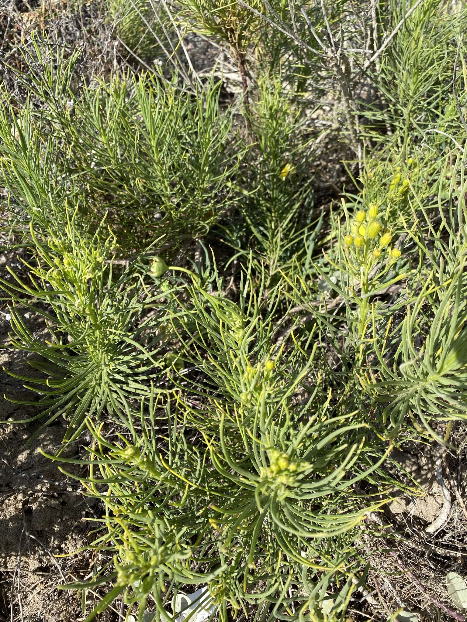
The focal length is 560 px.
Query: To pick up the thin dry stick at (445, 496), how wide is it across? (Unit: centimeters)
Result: 0.8cm
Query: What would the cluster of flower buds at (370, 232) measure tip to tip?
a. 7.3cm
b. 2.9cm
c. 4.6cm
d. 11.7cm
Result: c
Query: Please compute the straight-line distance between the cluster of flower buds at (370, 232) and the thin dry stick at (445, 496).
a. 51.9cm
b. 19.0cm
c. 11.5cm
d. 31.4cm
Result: d
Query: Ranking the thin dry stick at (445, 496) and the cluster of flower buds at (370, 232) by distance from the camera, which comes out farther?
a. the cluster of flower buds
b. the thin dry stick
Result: b
